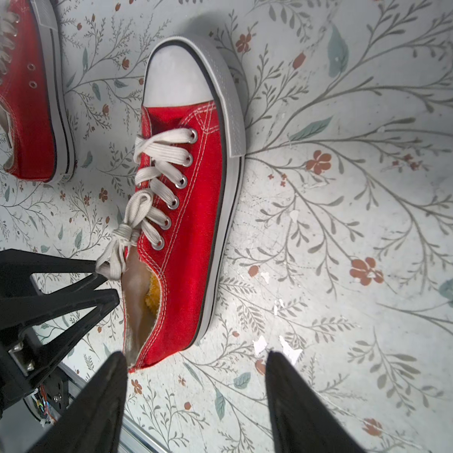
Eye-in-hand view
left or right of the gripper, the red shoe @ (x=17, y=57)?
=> left
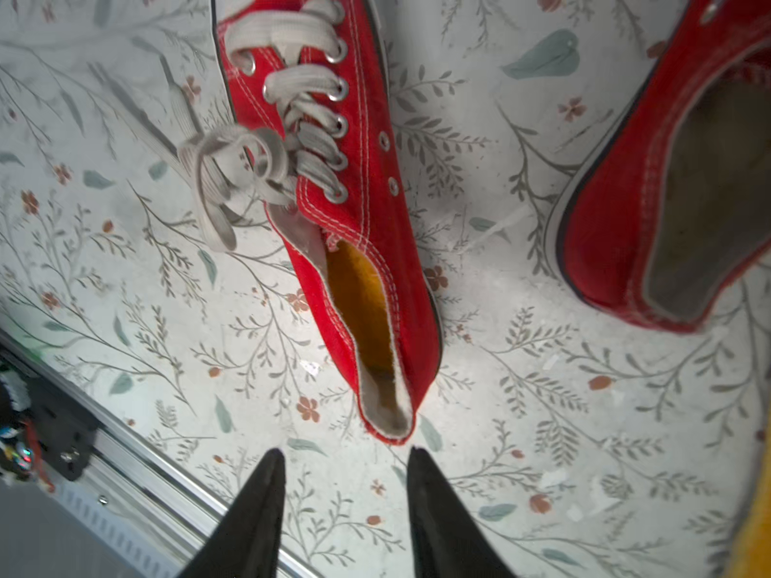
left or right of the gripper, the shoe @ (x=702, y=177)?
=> right
